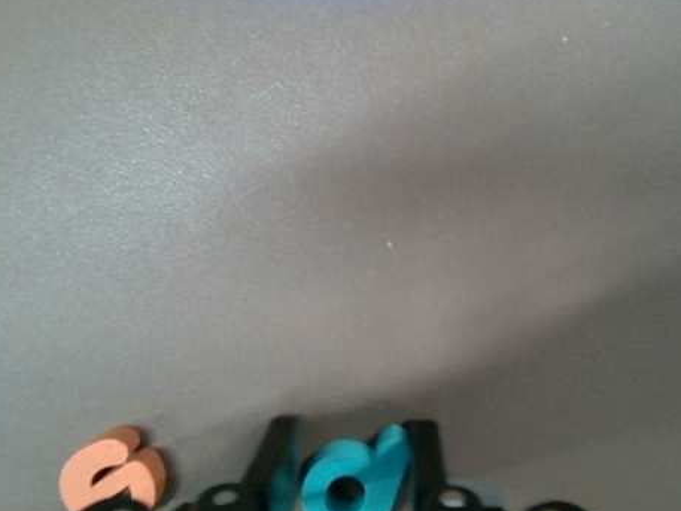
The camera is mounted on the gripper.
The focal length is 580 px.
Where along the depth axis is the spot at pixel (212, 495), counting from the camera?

0.121m

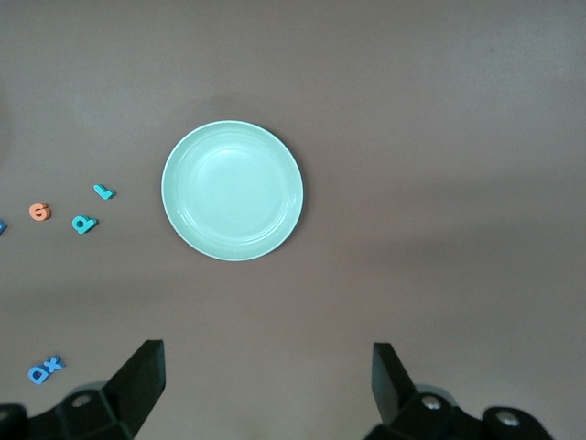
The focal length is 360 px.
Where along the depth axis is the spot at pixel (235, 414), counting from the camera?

0.618m

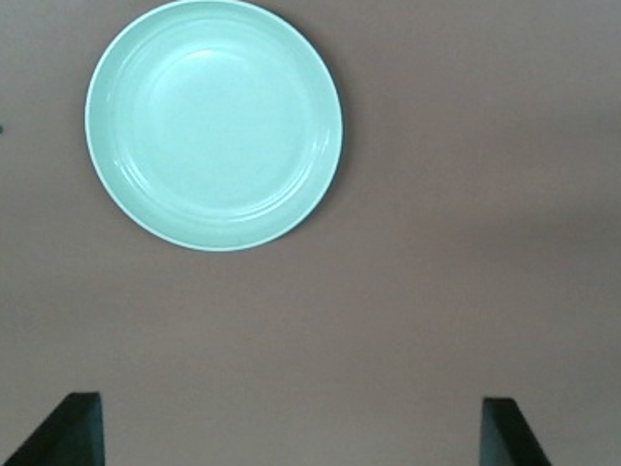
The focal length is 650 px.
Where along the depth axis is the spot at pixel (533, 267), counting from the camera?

0.548m

